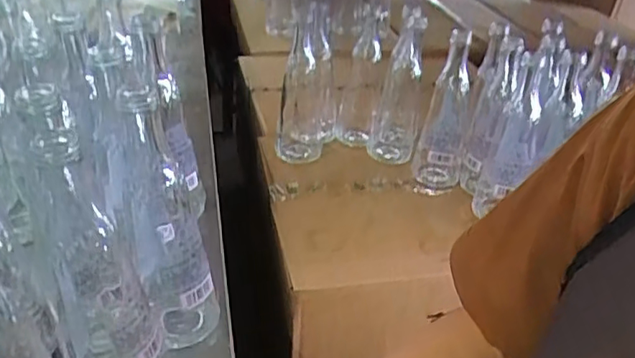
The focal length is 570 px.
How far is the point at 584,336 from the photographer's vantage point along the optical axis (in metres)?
0.262

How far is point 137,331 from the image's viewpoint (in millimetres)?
389

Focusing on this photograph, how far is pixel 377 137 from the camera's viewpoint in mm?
977

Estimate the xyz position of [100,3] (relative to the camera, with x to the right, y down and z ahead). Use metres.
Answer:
(-0.195, -0.158, 0.515)

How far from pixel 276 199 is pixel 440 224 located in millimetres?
232

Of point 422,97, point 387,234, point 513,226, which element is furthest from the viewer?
point 422,97

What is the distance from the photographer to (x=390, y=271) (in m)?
0.660

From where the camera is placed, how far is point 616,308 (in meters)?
0.247

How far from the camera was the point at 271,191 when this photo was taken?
2.679ft

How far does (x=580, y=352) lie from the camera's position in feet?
0.858

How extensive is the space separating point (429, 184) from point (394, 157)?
0.101m

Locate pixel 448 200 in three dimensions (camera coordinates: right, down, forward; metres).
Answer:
(0.187, 0.031, 0.820)

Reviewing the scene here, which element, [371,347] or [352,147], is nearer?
[371,347]

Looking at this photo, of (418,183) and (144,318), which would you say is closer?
(144,318)

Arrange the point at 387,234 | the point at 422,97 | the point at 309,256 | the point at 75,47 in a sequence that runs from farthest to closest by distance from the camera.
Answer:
the point at 422,97 → the point at 387,234 → the point at 309,256 → the point at 75,47

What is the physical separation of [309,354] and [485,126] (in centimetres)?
40.8

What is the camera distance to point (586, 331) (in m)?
0.262

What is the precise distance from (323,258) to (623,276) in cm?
43.7

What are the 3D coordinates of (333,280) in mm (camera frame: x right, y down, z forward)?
(18, 113, 638)

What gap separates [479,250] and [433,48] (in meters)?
1.181

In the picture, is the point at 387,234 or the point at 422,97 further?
the point at 422,97

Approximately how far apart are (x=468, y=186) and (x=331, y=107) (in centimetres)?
29.5

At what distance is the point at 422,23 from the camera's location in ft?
3.202
